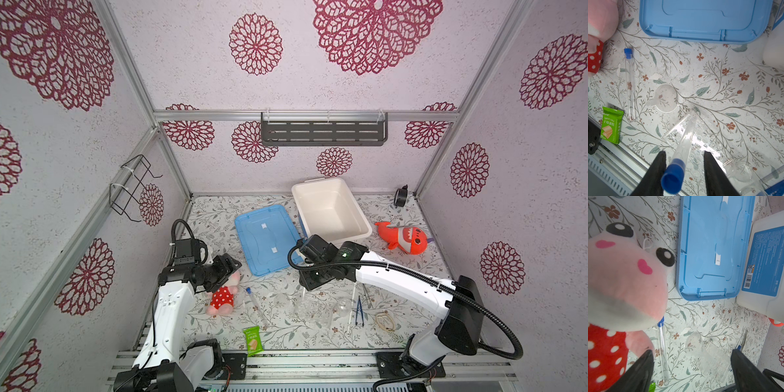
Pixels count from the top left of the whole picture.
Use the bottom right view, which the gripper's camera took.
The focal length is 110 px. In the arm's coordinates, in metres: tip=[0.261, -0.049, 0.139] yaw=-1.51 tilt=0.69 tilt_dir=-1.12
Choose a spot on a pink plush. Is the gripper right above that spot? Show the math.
Pink plush: at (611, 281)
Going straight down, the gripper lands at: (646, 309)
Gap right in the image ≈ -0.048 m
Gap up in the image ≈ 0.059 m
Image right, in the arm's axes = (cos(yaw), sin(yaw)) = (cos(-1.51), sin(-1.51)) = (0.061, -0.998)
Image up, in the arm's axes = (-sin(yaw), cos(yaw)) = (0.998, 0.061)
Move = gap right × image right + gap up × image up = -0.048 × (0.061, -0.998) + 0.059 × (0.998, 0.061) = (0.056, 0.052) m
Goal = tip + move = (0.261, -0.049) + (0.056, 0.052) = (0.317, 0.003) m
Distance to move = √(0.056² + 0.052²) = 0.076 m
Lined up (within 0.02 m)? 0.076 ≥ 0.02, so no
